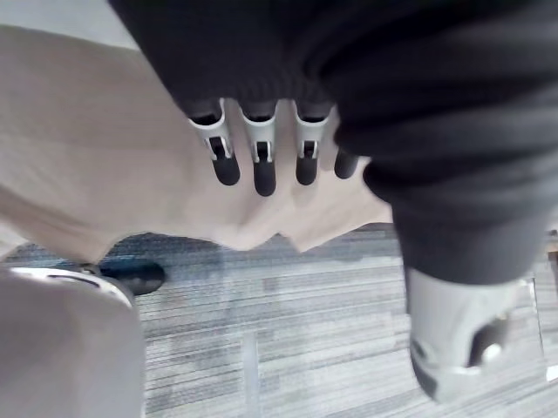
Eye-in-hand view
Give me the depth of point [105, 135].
14.0 centimetres
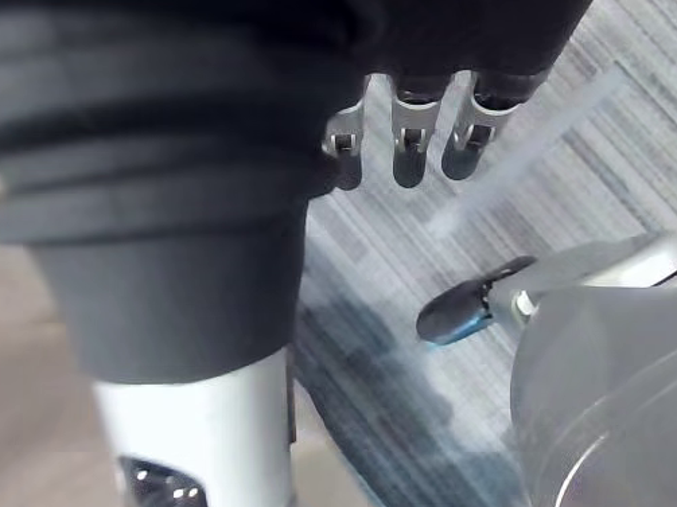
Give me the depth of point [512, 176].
52.9 centimetres
